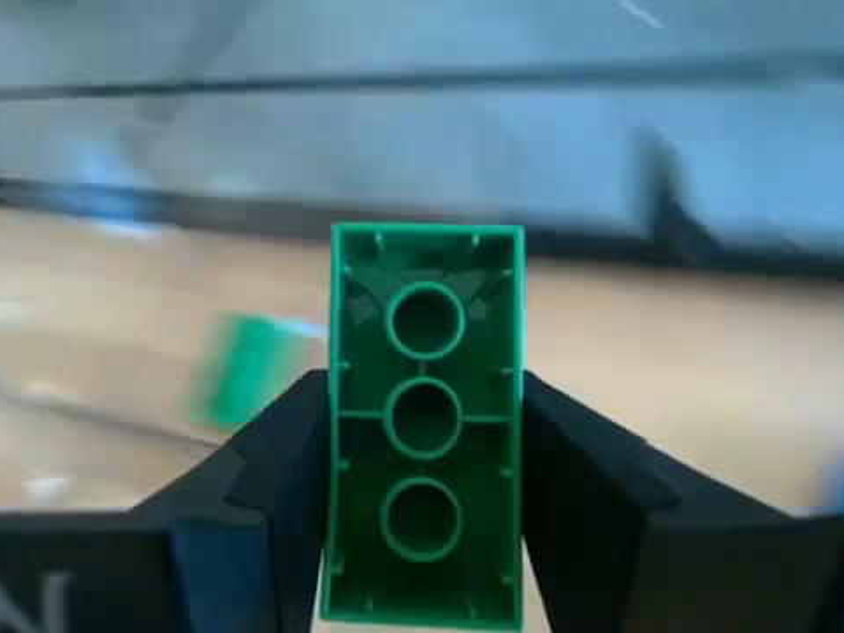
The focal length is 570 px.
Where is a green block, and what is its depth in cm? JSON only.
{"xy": [422, 560], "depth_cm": 8.7}
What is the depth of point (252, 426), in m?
0.084
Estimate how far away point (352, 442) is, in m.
0.095
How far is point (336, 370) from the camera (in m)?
0.095
